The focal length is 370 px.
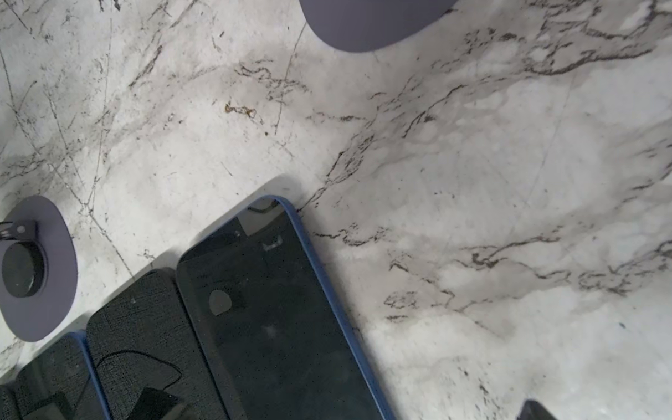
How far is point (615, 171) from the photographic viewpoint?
0.12m

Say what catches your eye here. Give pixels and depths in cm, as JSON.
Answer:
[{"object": "empty purple stand", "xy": [383, 17], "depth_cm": 15.9}, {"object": "blue-cased phone", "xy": [306, 375], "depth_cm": 15.7}]

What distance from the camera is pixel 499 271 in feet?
0.45

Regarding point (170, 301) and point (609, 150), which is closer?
point (609, 150)

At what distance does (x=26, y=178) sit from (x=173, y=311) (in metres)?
0.15

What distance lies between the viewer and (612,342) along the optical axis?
0.403ft

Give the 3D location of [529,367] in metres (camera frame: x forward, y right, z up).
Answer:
(0.132, 0.071, -0.054)

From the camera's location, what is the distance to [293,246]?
16.0 centimetres

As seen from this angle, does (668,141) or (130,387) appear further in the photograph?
(130,387)

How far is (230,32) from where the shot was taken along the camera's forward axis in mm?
191

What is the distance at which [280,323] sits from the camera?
6.38 inches

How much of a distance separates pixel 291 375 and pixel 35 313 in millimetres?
190

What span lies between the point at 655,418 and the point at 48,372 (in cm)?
29.1

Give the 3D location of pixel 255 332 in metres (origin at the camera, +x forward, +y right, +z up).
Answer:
(0.167, -0.036, -0.051)

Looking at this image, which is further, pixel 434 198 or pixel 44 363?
pixel 44 363

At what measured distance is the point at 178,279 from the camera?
18.5cm

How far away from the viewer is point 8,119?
0.26m

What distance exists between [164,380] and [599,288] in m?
0.19
